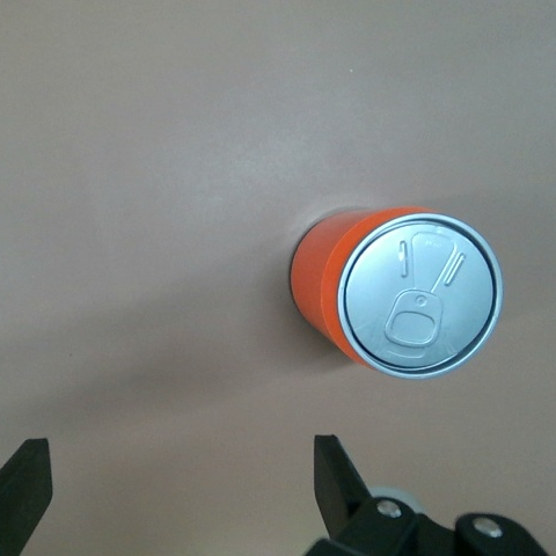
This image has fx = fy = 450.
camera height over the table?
approximately 63.0 cm

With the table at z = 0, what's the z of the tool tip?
approximately 47.6 cm

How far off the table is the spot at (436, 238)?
approximately 19.4 cm

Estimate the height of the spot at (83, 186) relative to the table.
approximately 0.0 cm

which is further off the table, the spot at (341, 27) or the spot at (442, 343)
the spot at (442, 343)

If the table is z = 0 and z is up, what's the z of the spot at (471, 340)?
approximately 19.4 cm

